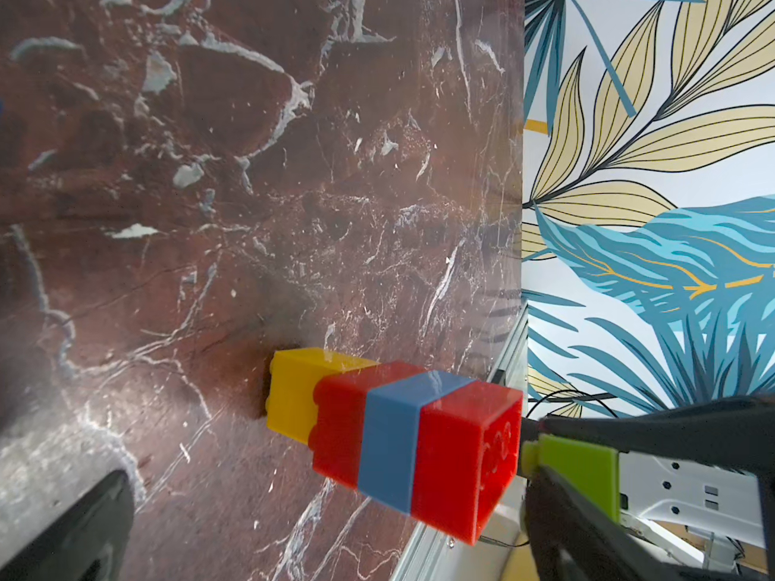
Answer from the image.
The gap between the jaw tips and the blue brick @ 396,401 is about 41 mm.
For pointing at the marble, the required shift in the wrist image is up.
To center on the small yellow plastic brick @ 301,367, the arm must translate left.
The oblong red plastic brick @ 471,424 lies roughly 46 mm from the fingertips.
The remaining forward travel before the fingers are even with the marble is 96 mm.
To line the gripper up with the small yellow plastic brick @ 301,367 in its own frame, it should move 12 mm to the left and 28 mm down.
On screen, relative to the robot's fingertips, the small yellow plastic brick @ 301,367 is higher.
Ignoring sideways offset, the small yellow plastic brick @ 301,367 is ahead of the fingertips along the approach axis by 71 mm.
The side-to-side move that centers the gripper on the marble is 38 mm to the left.
